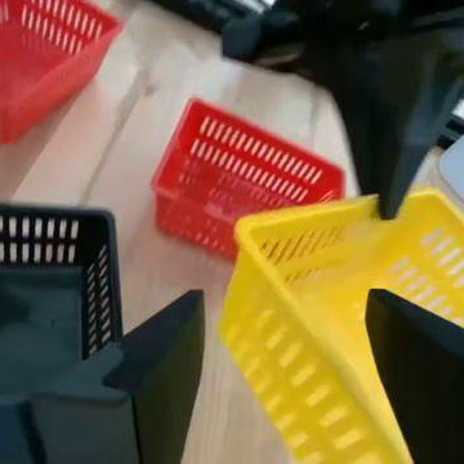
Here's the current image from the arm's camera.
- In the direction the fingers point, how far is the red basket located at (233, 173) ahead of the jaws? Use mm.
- ~287 mm
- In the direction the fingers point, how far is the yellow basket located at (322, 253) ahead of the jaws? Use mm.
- ~76 mm
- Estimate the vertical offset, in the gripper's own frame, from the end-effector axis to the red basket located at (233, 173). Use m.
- 0.03 m down
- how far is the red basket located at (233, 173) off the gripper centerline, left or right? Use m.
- 0.02 m left
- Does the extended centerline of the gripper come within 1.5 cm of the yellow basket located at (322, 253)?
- no
